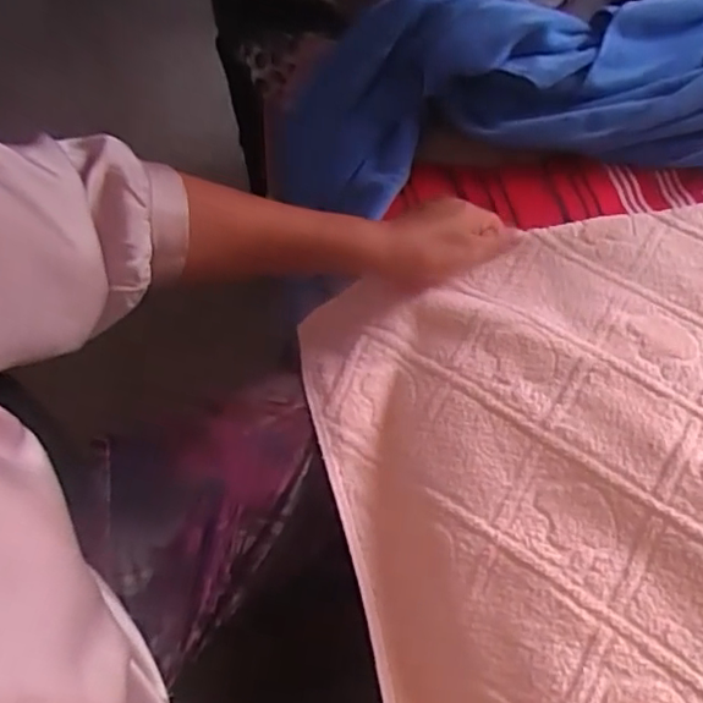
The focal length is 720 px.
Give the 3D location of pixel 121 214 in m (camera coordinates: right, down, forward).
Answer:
(-0.139, -0.084, 0.446)

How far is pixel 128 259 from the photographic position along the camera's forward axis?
0.457m

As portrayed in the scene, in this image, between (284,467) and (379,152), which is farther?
(379,152)

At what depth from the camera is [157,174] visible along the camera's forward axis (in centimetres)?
47.5

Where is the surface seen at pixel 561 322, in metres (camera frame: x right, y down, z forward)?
(0.161, -0.022, 0.535)

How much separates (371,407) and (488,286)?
139mm

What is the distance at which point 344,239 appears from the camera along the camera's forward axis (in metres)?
0.520

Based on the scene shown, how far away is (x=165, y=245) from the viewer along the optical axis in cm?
47.2

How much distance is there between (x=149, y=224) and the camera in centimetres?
46.0

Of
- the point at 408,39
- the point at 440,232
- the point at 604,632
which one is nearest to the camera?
the point at 604,632

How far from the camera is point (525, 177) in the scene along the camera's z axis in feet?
2.090

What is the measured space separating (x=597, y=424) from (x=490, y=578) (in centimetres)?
12.7

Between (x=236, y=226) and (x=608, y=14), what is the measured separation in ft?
1.309

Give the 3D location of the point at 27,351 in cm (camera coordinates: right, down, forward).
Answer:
(-17.5, 0.0, 40.5)

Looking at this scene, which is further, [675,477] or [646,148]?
[646,148]

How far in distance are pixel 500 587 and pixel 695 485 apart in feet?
0.456

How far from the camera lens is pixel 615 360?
50.8cm

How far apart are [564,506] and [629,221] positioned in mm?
261

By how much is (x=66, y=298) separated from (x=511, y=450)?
0.298 metres

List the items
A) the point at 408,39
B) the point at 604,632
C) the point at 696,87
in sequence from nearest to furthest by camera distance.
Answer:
the point at 604,632 → the point at 696,87 → the point at 408,39

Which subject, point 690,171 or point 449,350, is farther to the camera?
point 690,171

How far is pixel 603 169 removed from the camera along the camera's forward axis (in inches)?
24.37

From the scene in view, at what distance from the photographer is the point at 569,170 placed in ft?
2.052
